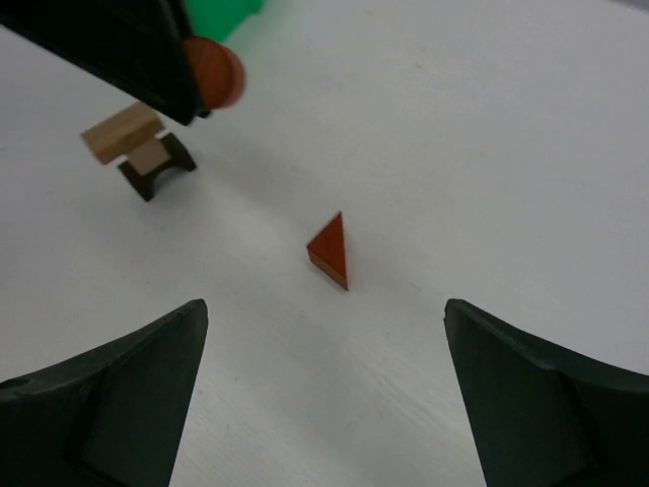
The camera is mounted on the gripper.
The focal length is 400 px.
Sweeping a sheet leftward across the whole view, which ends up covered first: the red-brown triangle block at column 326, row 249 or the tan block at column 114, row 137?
the red-brown triangle block

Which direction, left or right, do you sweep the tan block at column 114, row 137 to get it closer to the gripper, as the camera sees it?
right

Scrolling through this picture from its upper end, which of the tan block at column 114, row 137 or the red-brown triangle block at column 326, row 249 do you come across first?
the tan block

